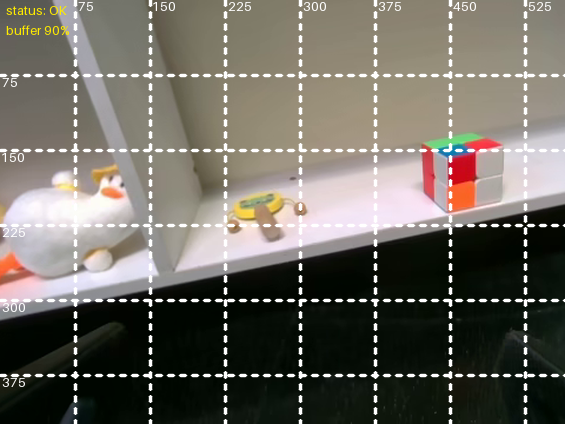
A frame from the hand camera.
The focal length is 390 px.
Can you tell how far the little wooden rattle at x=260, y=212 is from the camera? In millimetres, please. 374 mm.
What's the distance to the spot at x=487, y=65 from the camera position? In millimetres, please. 462 mm.
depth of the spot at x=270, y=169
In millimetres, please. 500 mm.
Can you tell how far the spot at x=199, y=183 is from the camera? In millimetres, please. 495 mm.
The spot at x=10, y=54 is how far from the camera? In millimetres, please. 409 mm.
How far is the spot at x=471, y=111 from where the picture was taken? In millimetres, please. 483 mm.
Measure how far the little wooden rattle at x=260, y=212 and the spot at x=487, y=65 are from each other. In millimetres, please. 344 mm.
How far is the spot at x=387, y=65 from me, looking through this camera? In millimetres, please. 457 mm.
